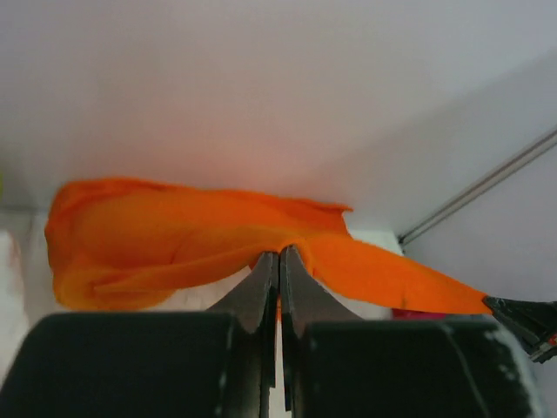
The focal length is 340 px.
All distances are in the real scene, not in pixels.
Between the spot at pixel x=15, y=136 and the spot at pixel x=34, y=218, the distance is 13.3 cm.
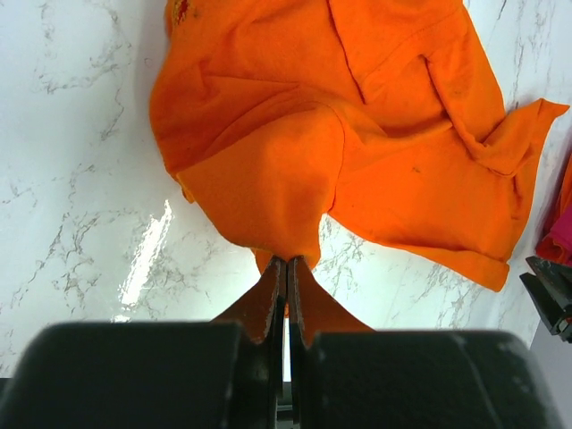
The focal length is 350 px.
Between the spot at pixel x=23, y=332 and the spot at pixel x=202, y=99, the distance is 16.1 cm.
